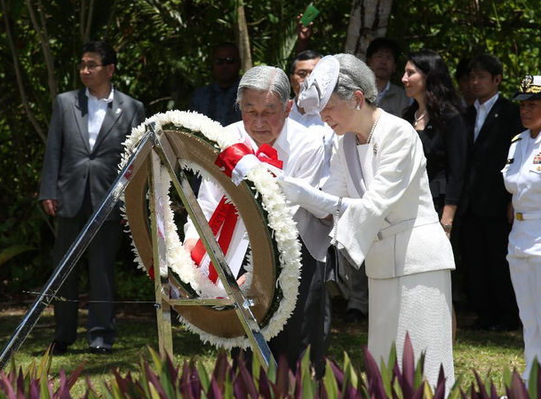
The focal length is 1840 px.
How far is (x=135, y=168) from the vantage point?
7.70 meters

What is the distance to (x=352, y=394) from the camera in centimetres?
544

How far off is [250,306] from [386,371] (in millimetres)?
1972

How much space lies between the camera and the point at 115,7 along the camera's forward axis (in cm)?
1758

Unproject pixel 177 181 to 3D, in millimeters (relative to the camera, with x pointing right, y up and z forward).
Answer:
(-393, 77, 7743)

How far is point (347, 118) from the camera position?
7675 millimetres

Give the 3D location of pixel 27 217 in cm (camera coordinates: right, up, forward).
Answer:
(-264, -20, 1998)

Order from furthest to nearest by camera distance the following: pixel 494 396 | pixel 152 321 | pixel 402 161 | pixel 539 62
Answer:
pixel 539 62, pixel 152 321, pixel 402 161, pixel 494 396

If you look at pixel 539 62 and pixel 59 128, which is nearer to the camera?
pixel 59 128

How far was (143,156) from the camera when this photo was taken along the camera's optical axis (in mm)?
7693

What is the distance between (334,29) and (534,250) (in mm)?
8030

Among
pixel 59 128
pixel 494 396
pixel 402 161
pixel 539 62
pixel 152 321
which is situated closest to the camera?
pixel 494 396

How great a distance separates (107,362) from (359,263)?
5.50 m

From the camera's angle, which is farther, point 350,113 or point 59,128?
point 59,128

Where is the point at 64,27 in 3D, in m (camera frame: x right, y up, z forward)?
(-2.00, 1.68, 17.88)

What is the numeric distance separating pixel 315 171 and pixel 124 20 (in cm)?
1159

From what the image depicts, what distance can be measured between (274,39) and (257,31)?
3.43 feet

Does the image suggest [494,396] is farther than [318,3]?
No

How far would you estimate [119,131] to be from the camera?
13.8 meters

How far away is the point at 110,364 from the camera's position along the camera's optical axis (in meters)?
12.5

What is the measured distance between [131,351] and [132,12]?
701 cm

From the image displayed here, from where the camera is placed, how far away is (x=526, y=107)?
11.3 m

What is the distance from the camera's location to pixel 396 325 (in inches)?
308
